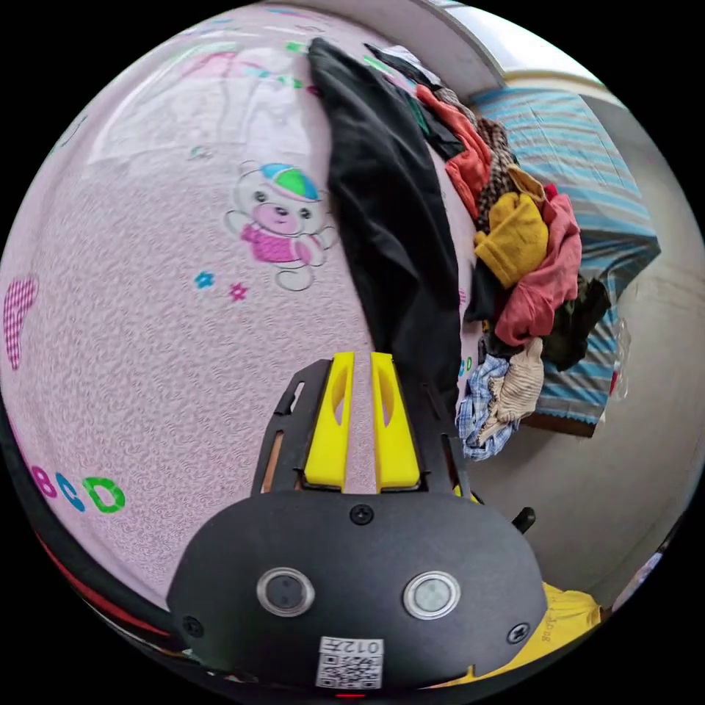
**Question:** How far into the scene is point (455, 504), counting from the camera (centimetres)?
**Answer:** 4.7

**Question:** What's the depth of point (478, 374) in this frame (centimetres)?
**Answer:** 52.6

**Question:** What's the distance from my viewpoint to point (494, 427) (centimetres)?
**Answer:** 56.9

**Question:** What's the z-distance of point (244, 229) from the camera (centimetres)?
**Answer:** 15.4

